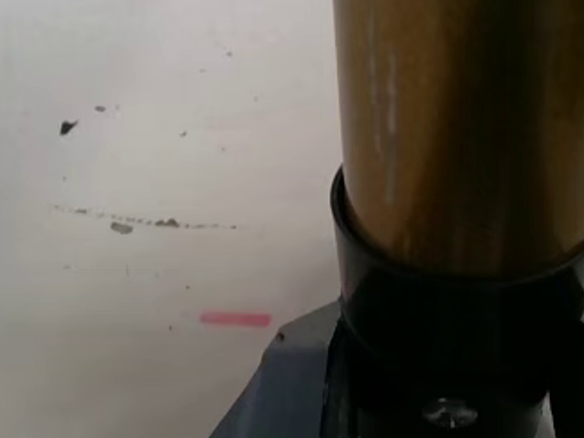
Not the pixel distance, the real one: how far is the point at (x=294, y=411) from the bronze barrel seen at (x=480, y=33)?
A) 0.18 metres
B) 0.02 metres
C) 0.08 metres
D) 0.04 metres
D) 0.04 metres
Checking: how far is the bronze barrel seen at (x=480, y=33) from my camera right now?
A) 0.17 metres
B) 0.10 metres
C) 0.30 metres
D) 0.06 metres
D) 0.06 metres
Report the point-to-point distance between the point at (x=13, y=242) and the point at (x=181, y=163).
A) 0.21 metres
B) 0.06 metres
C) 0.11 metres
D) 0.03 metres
D) 0.03 metres
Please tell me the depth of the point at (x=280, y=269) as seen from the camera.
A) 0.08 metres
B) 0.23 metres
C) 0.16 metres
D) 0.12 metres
D) 0.12 metres
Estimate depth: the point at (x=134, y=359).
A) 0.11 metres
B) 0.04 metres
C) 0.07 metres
A) 0.11 metres
